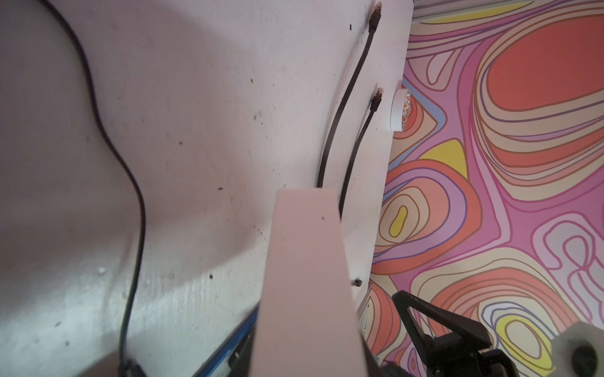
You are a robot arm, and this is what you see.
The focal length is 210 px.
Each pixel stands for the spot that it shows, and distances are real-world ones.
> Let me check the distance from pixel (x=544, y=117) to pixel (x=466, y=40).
9.1 in
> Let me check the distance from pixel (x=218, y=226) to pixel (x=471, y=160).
23.7 in
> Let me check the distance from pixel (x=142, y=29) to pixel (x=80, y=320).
4.5 in
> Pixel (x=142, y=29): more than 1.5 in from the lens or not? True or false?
true
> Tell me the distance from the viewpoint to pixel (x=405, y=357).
25.2 in
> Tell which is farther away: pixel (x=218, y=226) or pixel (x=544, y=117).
pixel (x=544, y=117)
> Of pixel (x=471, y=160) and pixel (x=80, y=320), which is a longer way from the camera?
pixel (x=471, y=160)
